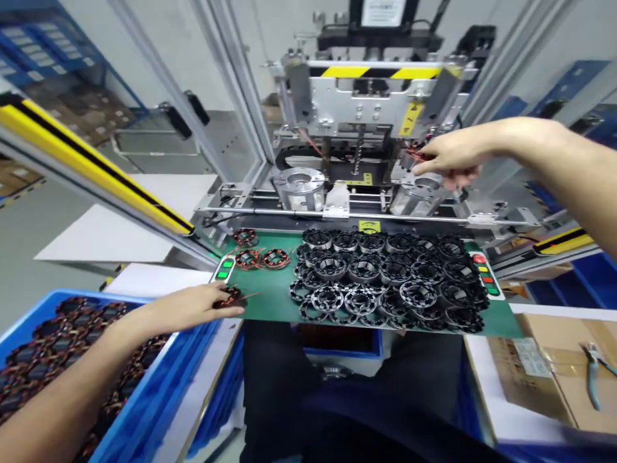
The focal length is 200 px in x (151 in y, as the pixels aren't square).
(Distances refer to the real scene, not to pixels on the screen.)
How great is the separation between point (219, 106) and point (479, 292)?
1352 millimetres

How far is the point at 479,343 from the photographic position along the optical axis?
55.4 centimetres

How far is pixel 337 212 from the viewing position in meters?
0.44

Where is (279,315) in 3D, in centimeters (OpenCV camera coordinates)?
(-6.4, 25.2, 46.6)

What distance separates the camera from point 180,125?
58.6 centimetres

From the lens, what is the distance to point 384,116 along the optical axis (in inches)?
19.84

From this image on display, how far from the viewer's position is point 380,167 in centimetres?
88.4

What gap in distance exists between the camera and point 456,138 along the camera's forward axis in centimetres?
23.8

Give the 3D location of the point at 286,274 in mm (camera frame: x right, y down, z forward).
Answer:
(-53, 142, 510)

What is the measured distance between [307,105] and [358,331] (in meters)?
1.34

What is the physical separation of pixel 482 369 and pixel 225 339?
2.403 feet

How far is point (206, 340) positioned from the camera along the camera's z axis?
57.3 centimetres

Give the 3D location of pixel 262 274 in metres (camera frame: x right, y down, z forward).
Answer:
(-0.111, 0.141, 0.520)

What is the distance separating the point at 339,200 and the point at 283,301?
1.076 ft

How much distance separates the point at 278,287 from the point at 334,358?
2.951ft

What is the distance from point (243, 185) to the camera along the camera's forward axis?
2.265 feet

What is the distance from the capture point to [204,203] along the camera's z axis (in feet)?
1.66
